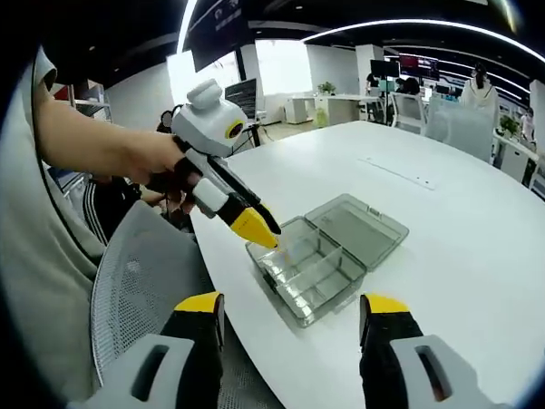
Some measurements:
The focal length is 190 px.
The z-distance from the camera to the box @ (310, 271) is 9.7 inches.
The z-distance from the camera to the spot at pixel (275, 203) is 18.8 inches.
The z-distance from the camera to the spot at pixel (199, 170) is 6.8 inches.
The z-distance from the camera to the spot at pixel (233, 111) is 7.1 inches.
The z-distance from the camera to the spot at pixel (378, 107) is 132.9 inches.
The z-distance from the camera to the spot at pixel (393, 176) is 19.3 inches.
